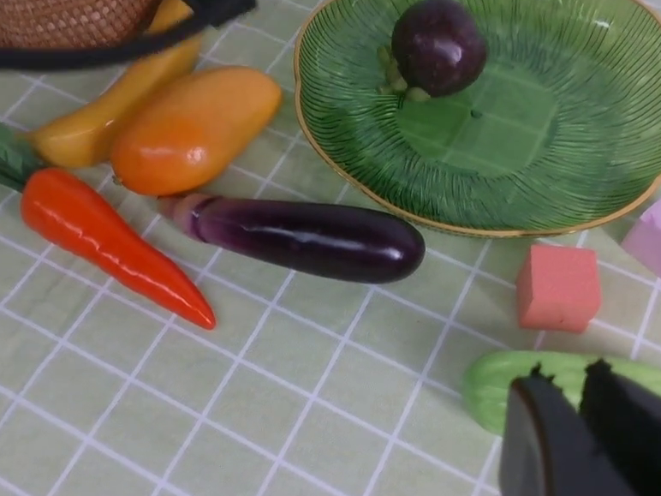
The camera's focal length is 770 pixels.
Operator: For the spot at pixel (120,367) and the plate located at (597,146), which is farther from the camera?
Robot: the plate located at (597,146)
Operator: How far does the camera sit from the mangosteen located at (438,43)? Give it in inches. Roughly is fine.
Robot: 19 in
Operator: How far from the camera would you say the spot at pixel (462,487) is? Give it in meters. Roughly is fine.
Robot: 0.41 m
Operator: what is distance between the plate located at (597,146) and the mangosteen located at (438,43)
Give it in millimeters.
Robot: 130 mm
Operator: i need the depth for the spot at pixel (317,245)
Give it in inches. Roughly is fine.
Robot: 17 in
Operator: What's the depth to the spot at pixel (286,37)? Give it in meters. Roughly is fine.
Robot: 0.59 m
